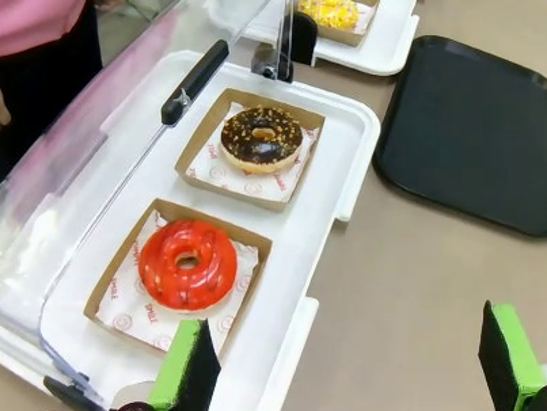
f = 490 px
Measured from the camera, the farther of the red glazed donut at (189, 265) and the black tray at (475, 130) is the black tray.
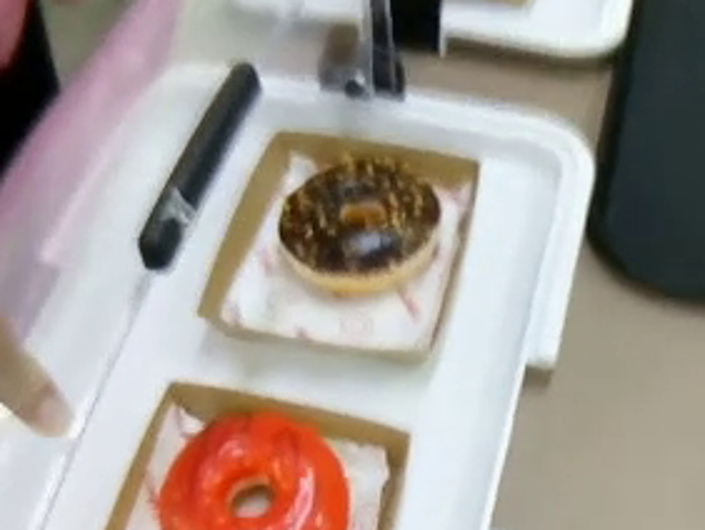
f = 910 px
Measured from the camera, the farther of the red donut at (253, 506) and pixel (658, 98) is pixel (658, 98).
